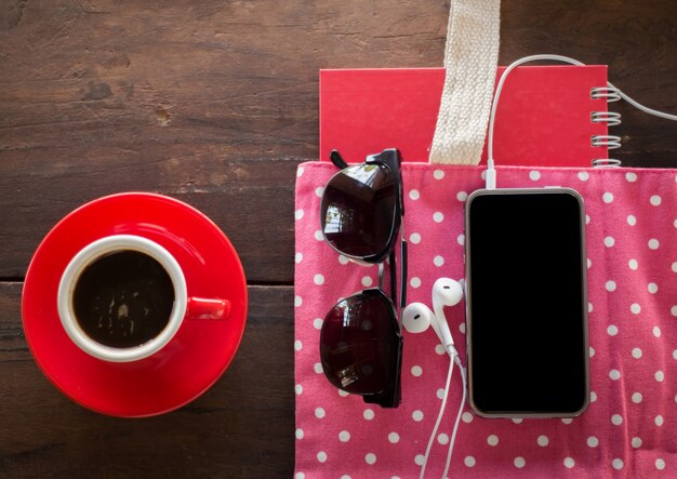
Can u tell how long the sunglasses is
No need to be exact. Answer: 15cm
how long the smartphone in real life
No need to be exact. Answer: 14cm
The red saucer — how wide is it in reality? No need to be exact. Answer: 13cm
